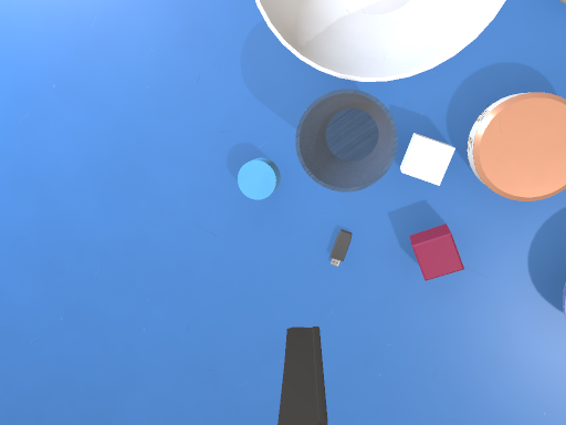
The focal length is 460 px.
- Fingertips to the cap: how far? A rough figure will do.
- The gap between the jaw tips and the cap is about 313 millimetres.
- I want to know the distance between the gripper fingertips and the cube @ (436,252). A rough figure will do.
- The gap between the jaw tips and the cube @ (436,252) is about 278 millimetres.
- what move, relative to the hand itself, reaches pixel (132,84)
A rough figure will do.
- Getting the fingertips onto pixel (132,84) requires moving 204 millimetres to the left, 17 millimetres up and 356 millimetres forward.
- left or right of the jaws: the can
- To center on the can, the arm must translate right.
- Check whether the cube @ (427,158) sits less than 430 millimetres away from the jaw tips. (yes/no)
- yes
- Give the lateral move that would center the gripper on pixel (545,59). A rough figure will do.
- Seen from the wrist camera, pixel (545,59) is offset from the fingertips by 156 millimetres to the right.
